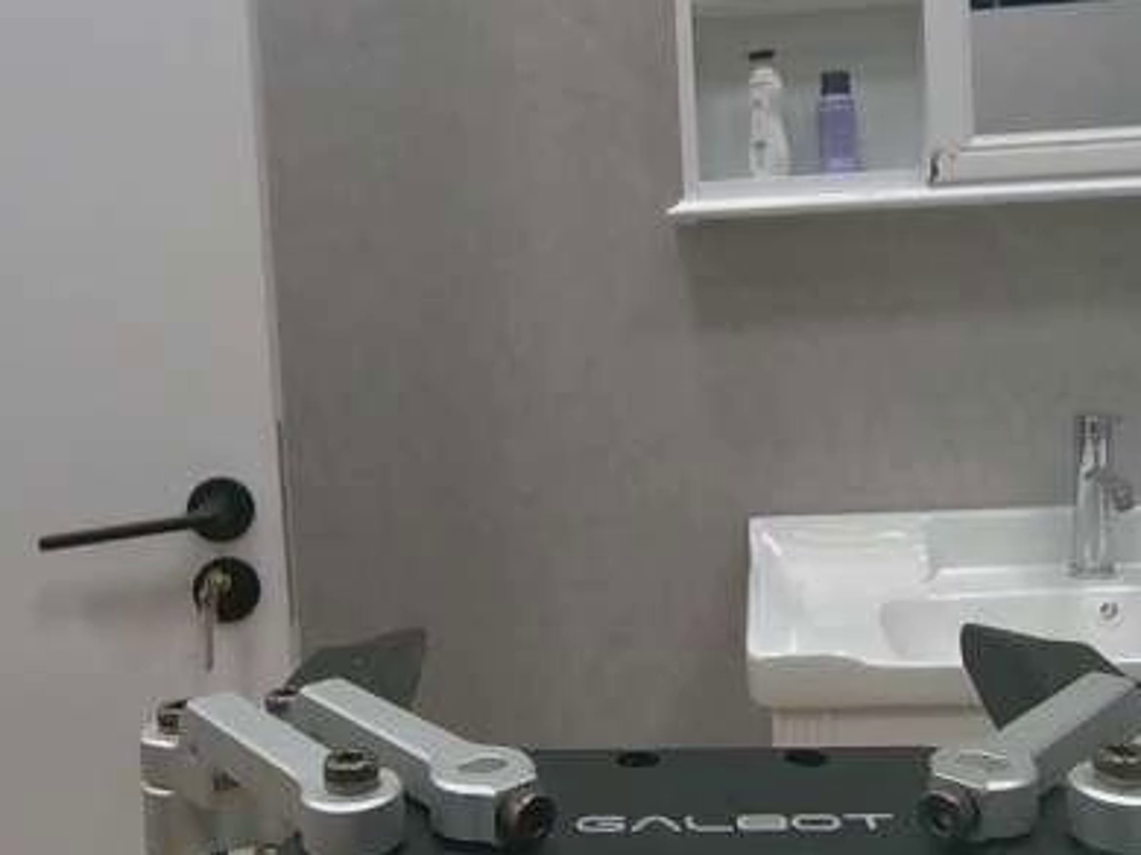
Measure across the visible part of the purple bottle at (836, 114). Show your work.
Physical size ≈ 5.8 cm
Edge pixels: (832, 70), (841, 170)
Size in the image = √((841 - 832)² + (170 - 70)²) = 100 px
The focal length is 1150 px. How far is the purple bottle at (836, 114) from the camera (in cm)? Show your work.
Depth = focal length × physical size / size in the image = 1150 × 5.8 / 100 = 66.7 cm
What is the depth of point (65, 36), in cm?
62.0
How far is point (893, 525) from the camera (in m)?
0.723
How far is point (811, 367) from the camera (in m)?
0.735
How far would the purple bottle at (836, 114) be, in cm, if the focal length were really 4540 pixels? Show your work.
Depth = focal length × physical size / size in the image = 4540 × 5.8 / 100 = 263.3 cm
